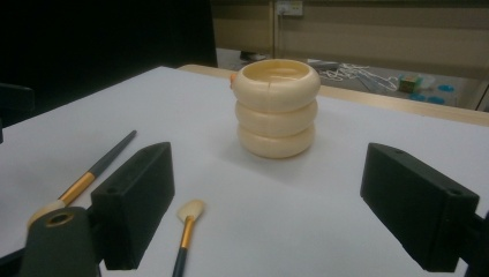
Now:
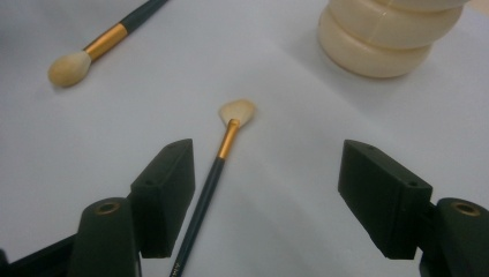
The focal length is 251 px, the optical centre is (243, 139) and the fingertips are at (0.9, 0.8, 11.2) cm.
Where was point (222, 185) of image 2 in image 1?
[188, 271]
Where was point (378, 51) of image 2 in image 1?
[279, 139]
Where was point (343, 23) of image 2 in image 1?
[250, 129]
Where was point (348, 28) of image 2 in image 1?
[254, 131]
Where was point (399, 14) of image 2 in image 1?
[278, 115]
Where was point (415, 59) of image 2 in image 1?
[305, 138]
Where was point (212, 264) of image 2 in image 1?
out of view
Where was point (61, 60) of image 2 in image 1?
[39, 211]
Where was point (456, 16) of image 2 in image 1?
[315, 106]
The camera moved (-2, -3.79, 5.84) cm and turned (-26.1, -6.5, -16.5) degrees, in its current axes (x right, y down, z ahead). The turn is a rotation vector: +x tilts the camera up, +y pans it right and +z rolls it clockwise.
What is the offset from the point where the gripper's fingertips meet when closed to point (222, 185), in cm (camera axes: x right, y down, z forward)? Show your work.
Match in image 1: (188, 271)
Lens distortion: small
With the camera's turn undone = (188, 271) rotated by (26.1, 6.5, 16.5) degrees = (206, 132)
Disparity in y = 132 - 185 = -53 px
Pixels from centre = 132 - 139 = -7 px
Depth = (focal length * move down - pixels from centre * move ahead) / disparity = (251 * (-3.79) - (-7) * 5.84) / (-53) = (-951.29 - (-40.88)) / (-53) = -910.41 / (-53) = 17.2 cm
Right of the camera = (x - centre x) * depth / focal length = (222 - 243) * 17.2 / 251 = -1.4 cm
Down from the camera = (y - centre y) * depth / focal length = (185 - 139) * 17.2 / 251 = 3.2 cm
From the fingertips = (right, down, depth) - fingertips = (-1.4, 3.2, 17.2) - (0.9, 0.8, 11.2) = (-2.3, 2.4, 6.0) cm
Would closing now pinch that exact spot? no
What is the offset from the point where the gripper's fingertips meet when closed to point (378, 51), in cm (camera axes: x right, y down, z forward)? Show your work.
Match in image 1: (279, 139)
Lens distortion: small
With the camera's turn undone = (279, 139) rotated by (26.1, 6.5, 16.5) degrees = (330, 33)
Disparity in x = 330 - 378 = -48 px
Pixels from centre = 330 - 243 = 87 px
Depth = (focal length * move right - pixels from centre * move ahead) / disparity = (251 * (-2) - 87 * 5.84) / (-48) = (-502 - 508.08) / (-48) = -1010.08 / (-48) = 21.0 cm
Right of the camera = (x - centre x) * depth / focal length = (378 - 243) * 21.0 / 251 = 11.3 cm
Down from the camera = (y - centre y) * depth / focal length = (51 - 139) * 21.0 / 251 = -7.4 cm
From the fingertips = (right, down, depth) - fingertips = (11.3, -7.4, 21.0) - (0.9, 0.8, 11.2) = (10.4, -8.2, 9.8) cm
Would closing now pinch that exact spot? no
